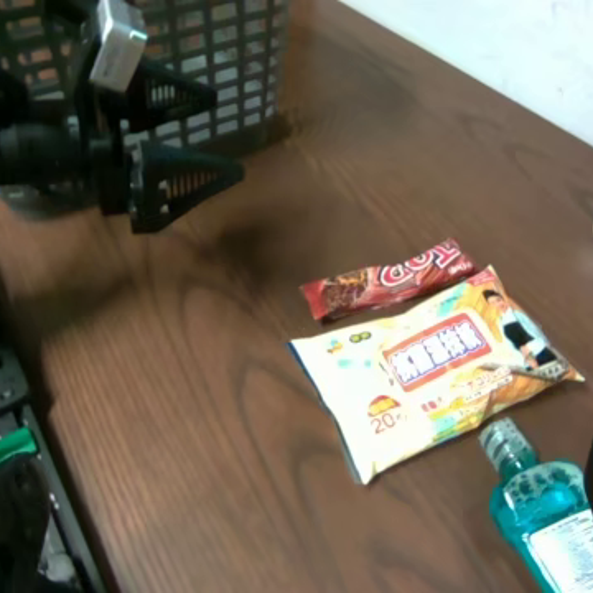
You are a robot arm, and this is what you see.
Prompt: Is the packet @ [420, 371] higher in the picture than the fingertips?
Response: yes

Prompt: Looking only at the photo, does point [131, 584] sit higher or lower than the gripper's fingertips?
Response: lower

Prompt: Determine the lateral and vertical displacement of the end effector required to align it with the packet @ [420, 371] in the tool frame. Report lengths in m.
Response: right by 0.097 meters, then down by 0.168 meters

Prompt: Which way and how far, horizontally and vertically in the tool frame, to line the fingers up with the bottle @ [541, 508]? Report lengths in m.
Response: right by 0.165 meters, then down by 0.216 meters

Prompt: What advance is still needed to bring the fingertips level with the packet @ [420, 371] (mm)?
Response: 301 millimeters

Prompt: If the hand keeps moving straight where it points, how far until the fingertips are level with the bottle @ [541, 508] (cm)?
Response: 20.2 centimeters

